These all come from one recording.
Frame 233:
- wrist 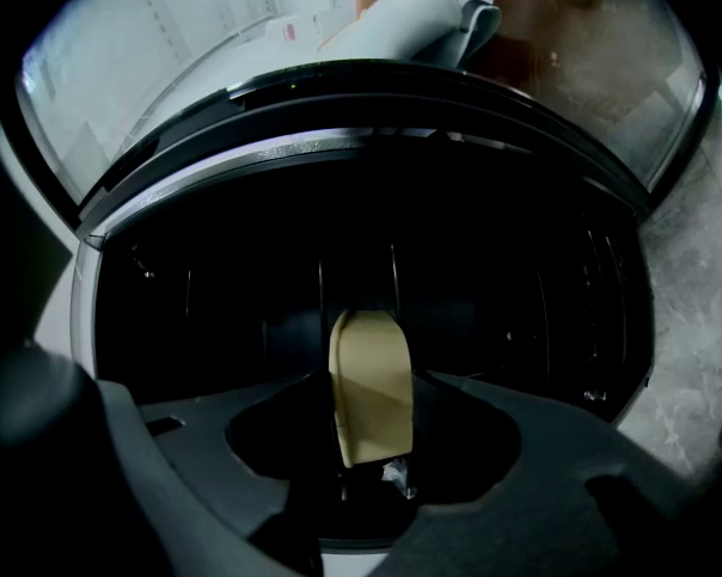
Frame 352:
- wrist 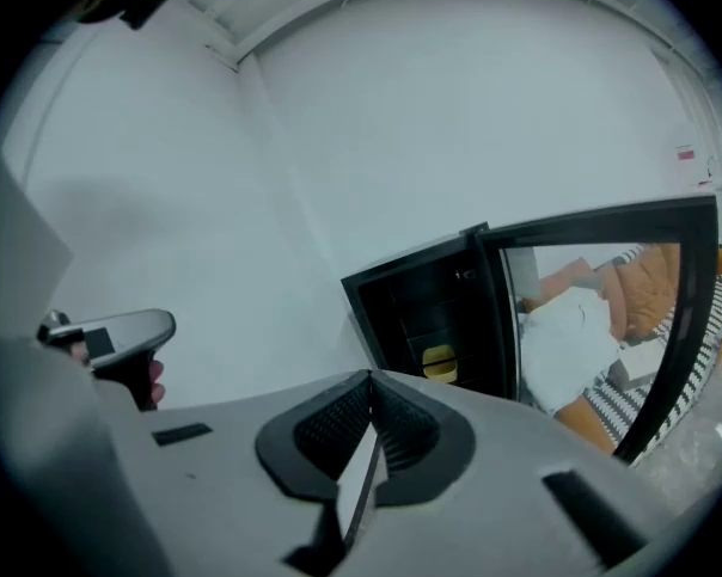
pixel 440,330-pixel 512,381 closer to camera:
pixel 512,381
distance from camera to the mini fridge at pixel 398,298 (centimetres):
75.4
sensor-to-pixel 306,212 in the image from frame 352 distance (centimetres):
77.7
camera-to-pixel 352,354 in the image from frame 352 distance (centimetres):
86.4
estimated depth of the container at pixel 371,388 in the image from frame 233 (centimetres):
9.3
